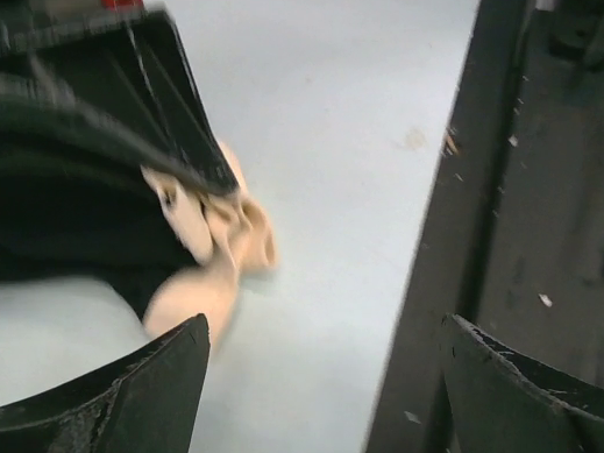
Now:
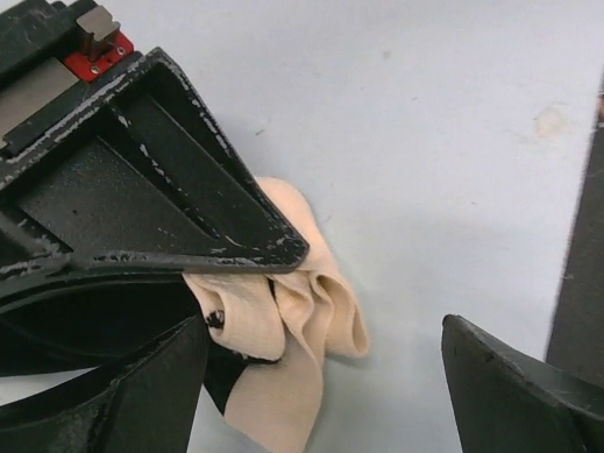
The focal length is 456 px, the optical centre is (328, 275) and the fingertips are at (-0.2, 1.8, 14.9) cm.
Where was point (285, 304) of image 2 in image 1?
[214, 221]
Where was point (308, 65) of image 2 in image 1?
[250, 77]
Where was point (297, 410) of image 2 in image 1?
[212, 313]
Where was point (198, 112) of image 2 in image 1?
[181, 59]
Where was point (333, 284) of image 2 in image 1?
[254, 211]
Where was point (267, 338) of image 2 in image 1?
[201, 236]
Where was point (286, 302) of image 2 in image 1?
[214, 220]
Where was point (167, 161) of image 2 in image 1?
[152, 83]
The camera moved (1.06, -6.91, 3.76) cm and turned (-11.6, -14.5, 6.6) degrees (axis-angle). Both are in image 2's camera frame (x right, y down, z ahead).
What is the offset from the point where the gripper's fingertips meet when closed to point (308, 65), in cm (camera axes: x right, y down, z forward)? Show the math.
Same point in image 1: (250, 77)
Lens distortion: small
Corrected for the turn = (250, 77) rotated by (11.6, 14.5, -6.6) degrees = (334, -35)
Parallax in y = -35 − 65 = -100 px
Pixels from centre = -35 − 275 = -310 px
Depth = (focal length × move down − pixels from centre × move ahead) ÷ parallax = (456 × (-6.91) − (-310) × 3.76) ÷ (-100) = (-3150.96 − (-1165.6)) ÷ (-100) = -1985.36 ÷ (-100) = 19.9 cm
Right of the camera = (x − centre x) × depth ÷ focal length = (308 − 328) × 19.9 ÷ 456 = -0.9 cm
Down from the camera = (y − centre y) × depth ÷ focal length = (65 − 275) × 19.9 ÷ 456 = -9.2 cm
Offset = (right, down, depth) − fingertips = (-0.9, -9.2, 19.9) − (-0.2, 1.8, 14.9) = (-0.7, -11.0, 5.0) cm
If I closed now, would that point be between the fingertips? no
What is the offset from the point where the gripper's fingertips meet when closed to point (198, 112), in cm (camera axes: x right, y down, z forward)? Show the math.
Same point in image 1: (181, 59)
Lens distortion: small
Corrected for the turn = (181, 59) rotated by (11.6, 14.5, -6.6) degrees = (261, -37)
Parallax in y = -37 − 112 = -149 px
Pixels from centre = -37 − 275 = -312 px
Depth = (focal length × move down − pixels from centre × move ahead) ÷ parallax = (456 × (-6.91) − (-312) × 3.76) ÷ (-149) = (-3150.96 − (-1173.12)) ÷ (-149) = -1977.84 ÷ (-149) = 13.3 cm
Right of the camera = (x − centre x) × depth ÷ focal length = (198 − 328) × 13.3 ÷ 456 = -3.8 cm
Down from the camera = (y − centre y) × depth ÷ focal length = (112 − 275) × 13.3 ÷ 456 = -4.8 cm
Offset = (right, down, depth) − fingertips = (-3.8, -4.8, 13.3) − (-0.2, 1.8, 14.9) = (-3.6, -6.6, -1.6) cm
If I closed now, would that point be between the fingertips? no
